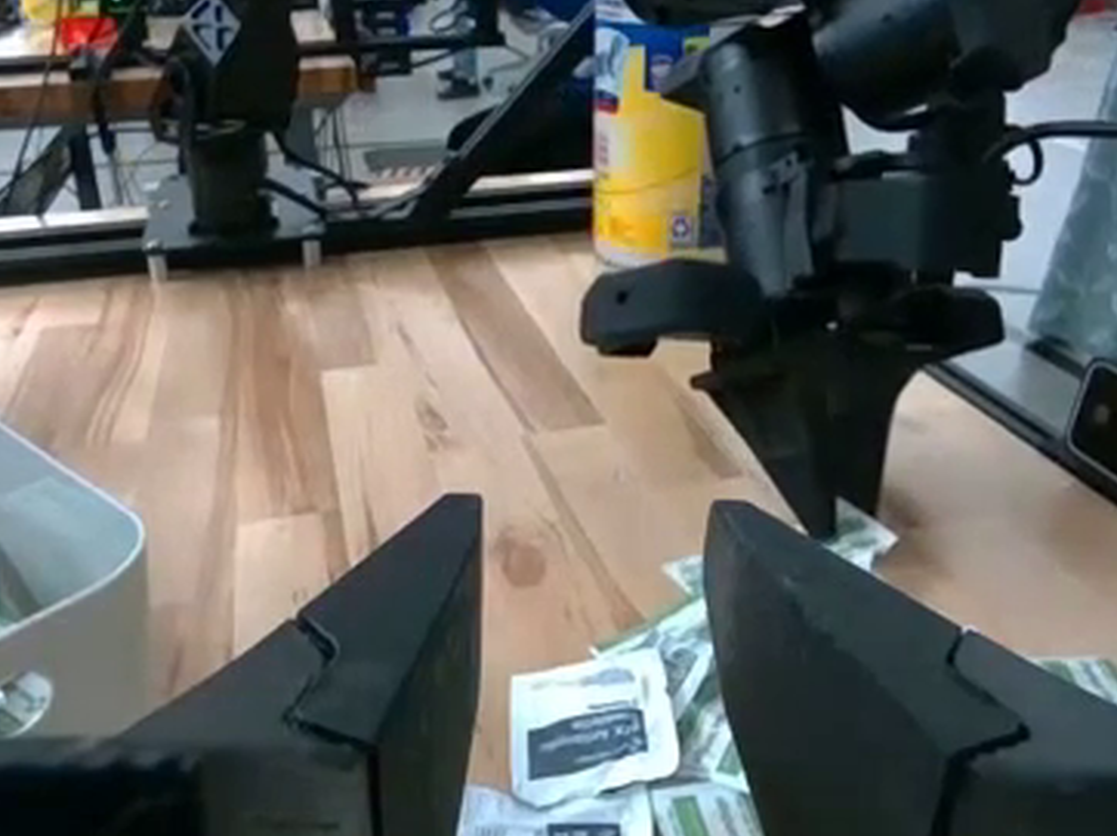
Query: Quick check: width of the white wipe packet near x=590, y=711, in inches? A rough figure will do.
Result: 2
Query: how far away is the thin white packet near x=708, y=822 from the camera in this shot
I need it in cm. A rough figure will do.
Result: 26
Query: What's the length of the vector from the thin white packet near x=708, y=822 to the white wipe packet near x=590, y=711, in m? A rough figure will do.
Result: 0.05
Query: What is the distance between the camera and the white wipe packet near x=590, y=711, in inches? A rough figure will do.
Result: 12
